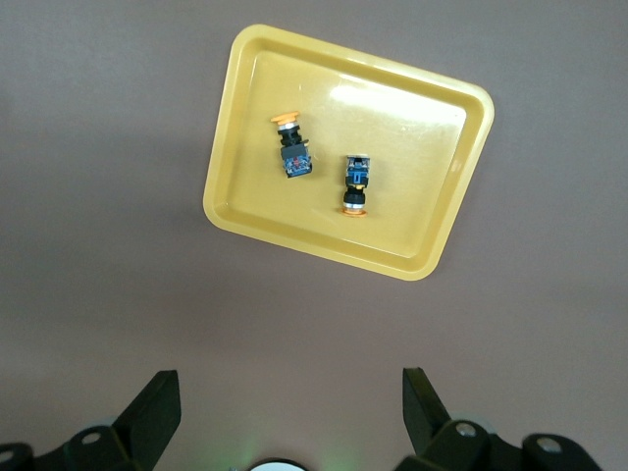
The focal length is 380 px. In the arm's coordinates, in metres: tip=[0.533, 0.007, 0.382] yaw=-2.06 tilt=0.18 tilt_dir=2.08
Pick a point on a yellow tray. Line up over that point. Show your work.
Yellow tray: pixel (412, 136)
Going straight down, the gripper lands at: (332, 206)
Offset right in the picture ≈ 0.105 m
Offset up in the picture ≈ 0.094 m
Picture right, in the arm's axes = (cos(yaw), sin(yaw)) = (cos(-2.06), sin(-2.06)) = (-0.470, -0.883)
Picture up, in the arm's axes = (-sin(yaw), cos(yaw)) = (0.883, -0.470)
Move = offset right × picture right + offset up × picture up = 0.105 × (-0.470, -0.883) + 0.094 × (0.883, -0.470) = (0.034, -0.137) m
Target = tip + move = (0.533, 0.007) + (0.034, -0.137) = (0.567, -0.130) m
Length of the move = √(0.034² + (-0.137)²) = 0.141 m
Lined up before the move (within 0.02 m)? 0.141 ≥ 0.02, so no
